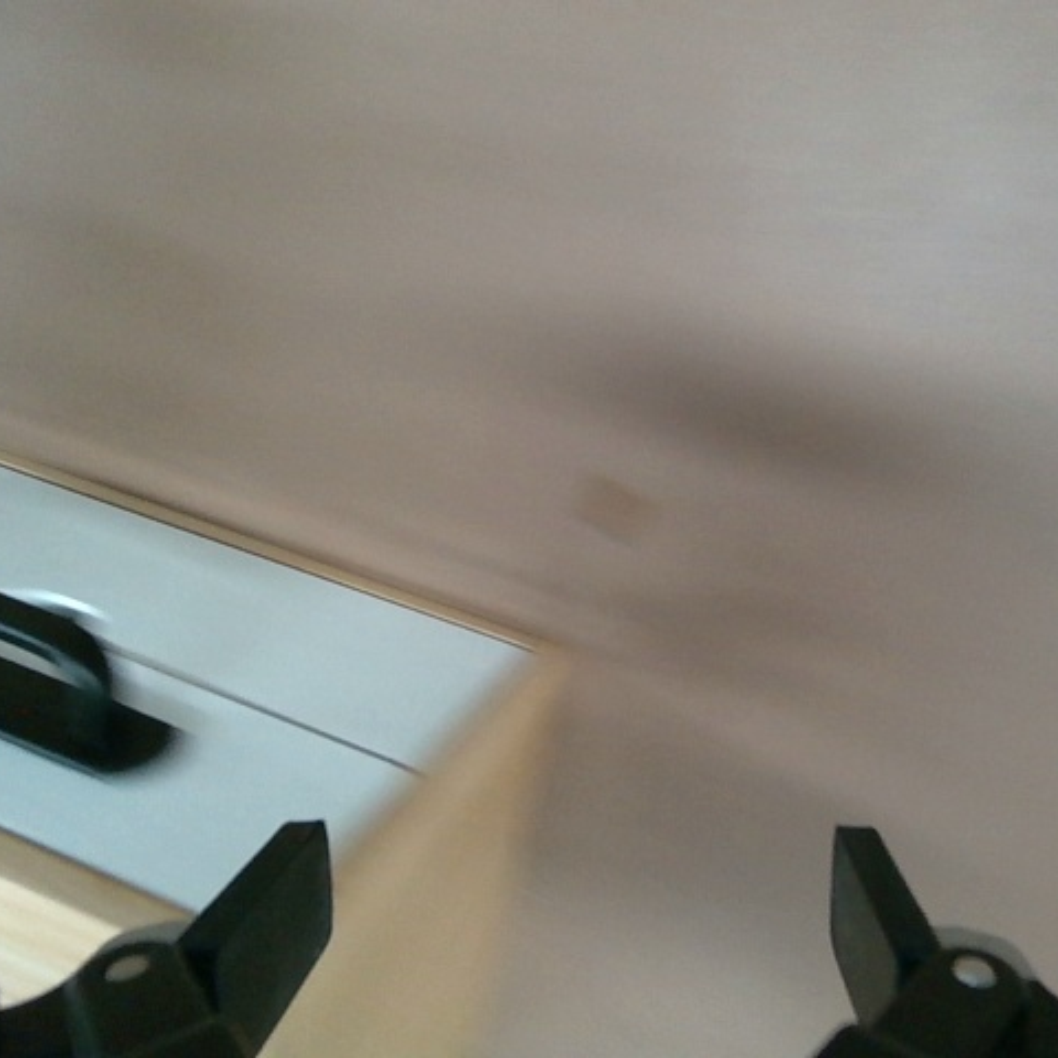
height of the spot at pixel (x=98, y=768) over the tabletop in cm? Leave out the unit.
16.1
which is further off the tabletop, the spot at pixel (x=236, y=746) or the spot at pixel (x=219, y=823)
spot at pixel (x=219, y=823)
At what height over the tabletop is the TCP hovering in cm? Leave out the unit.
20.3
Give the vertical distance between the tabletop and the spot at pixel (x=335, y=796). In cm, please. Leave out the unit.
13.7
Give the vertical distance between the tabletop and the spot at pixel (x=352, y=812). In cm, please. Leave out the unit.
14.1
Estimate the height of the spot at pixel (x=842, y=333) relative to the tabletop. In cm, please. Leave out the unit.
0.0
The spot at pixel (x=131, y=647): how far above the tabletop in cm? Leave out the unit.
10.6
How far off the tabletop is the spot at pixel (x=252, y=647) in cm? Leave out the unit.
8.2
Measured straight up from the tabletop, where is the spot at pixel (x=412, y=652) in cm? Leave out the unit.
4.9
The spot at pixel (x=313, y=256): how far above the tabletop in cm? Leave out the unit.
0.0
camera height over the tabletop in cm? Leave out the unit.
33.6
